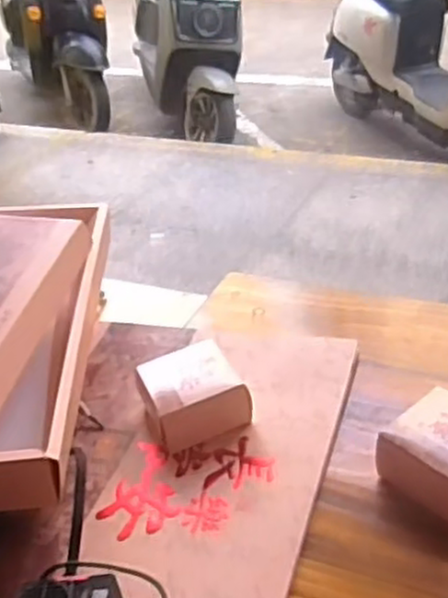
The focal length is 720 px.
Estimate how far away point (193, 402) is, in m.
0.673
